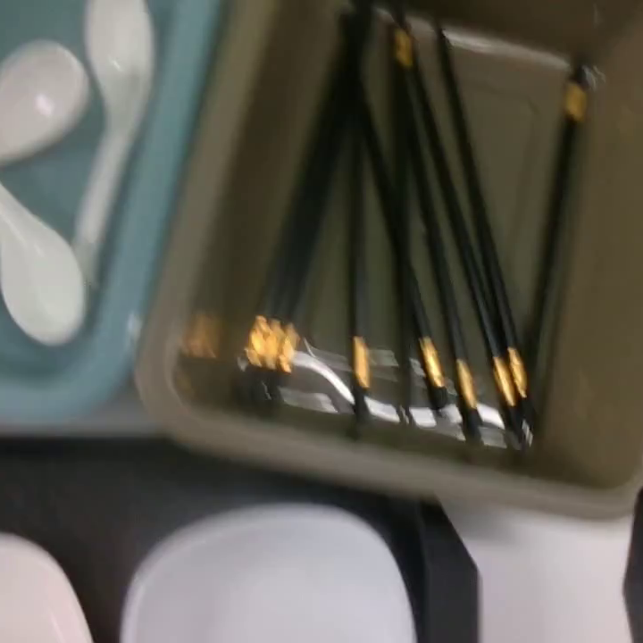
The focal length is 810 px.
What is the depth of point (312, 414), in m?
0.403
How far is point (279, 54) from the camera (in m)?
0.375
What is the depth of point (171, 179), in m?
0.325
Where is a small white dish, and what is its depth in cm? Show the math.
Position in the image: (279, 574)
Endpoints: (137, 574), (399, 574)
Size in pixels = 399 - 137 = 262 px
Actual size ≈ 12.1 cm
Distance from the camera = focal length × actual size / size in pixels = 810 × 12.1 / 262 = 37.4 cm
